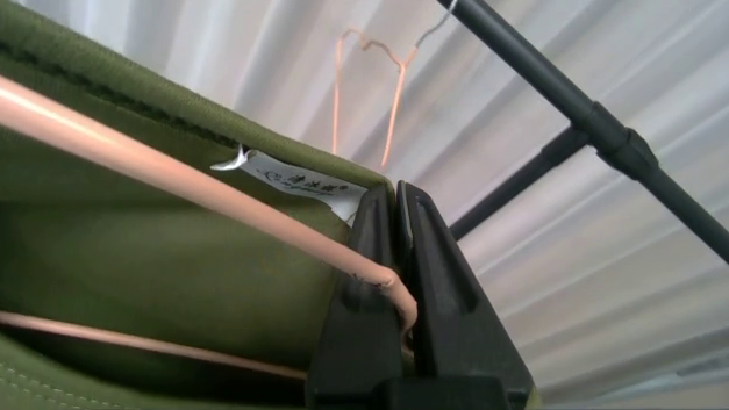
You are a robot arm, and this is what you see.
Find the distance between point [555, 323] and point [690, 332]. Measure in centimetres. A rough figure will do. About 39 cm.
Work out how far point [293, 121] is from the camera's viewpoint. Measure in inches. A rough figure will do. 51 in.
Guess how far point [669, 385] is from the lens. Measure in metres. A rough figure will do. Close to 1.10 m.
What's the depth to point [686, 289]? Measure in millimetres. It's about 1143 mm away.
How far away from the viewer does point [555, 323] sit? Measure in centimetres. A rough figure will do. About 139 cm.
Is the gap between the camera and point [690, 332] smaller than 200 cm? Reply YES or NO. YES.
